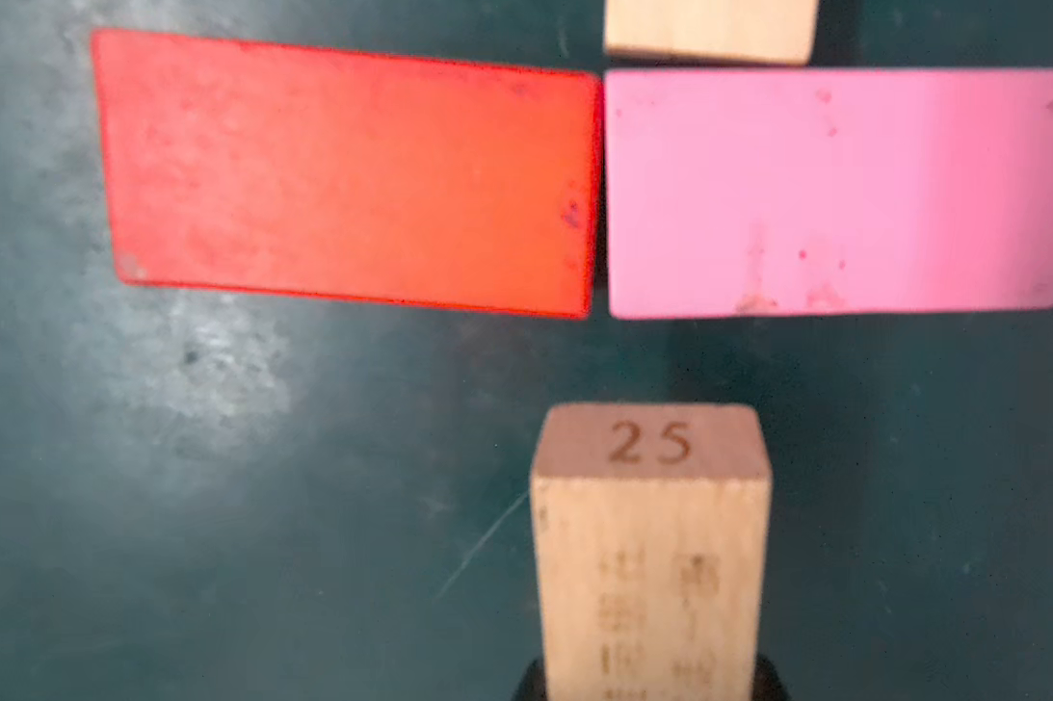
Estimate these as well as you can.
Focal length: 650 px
Query: The red block at pixel (299, 168) length? Tell me briefly.
Result: Roughly 0.061 m.
Query: Distance of the pink block at pixel (805, 193) from the lens? Answer in a sentence.
Result: The pink block at pixel (805, 193) sits about 0.086 m away.
Query: Find the depth of the red block at pixel (299, 168). Answer in a sentence.
Result: It's roughly 0.082 m from the lens.
